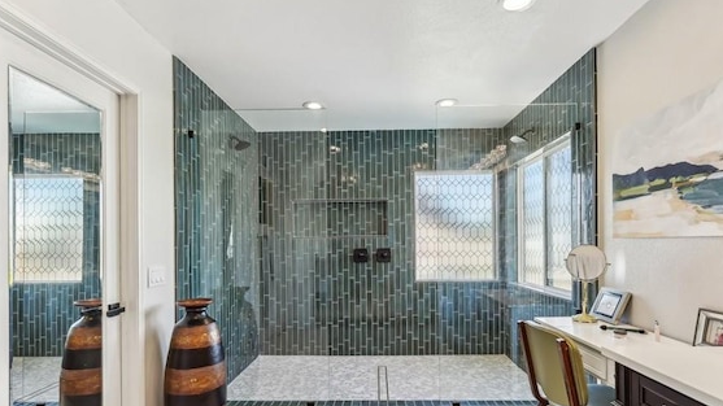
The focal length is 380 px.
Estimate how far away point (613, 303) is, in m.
2.195
